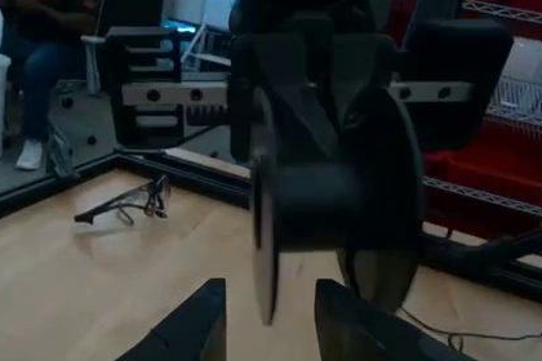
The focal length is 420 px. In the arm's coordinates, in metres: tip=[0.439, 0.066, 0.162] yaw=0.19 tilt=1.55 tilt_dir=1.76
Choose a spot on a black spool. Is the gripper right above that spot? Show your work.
Black spool: pixel (334, 203)
Going straight down, the gripper lands: below the picture
Error right in the picture ≈ 0.012 m
Error up in the picture ≈ 0.014 m
Picture right, in the arm's axes = (cos(yaw), sin(yaw)) = (cos(0.19), sin(0.19)) = (0.982, 0.189)
Picture up, in the arm's axes = (-sin(yaw), cos(yaw)) = (-0.189, 0.982)
Move = error right × picture right + error up × picture up = 0.012 × (0.982, 0.189) + 0.014 × (-0.189, 0.982) = (0.009, 0.016) m
New position = tip + move = (0.439, 0.066) + (0.009, 0.016) = (0.448, 0.082) m
Length of the move = √(0.009² + 0.016²) = 0.018 m
Lined up (within 0.02 m)? 0.018 < 0.02, so yes
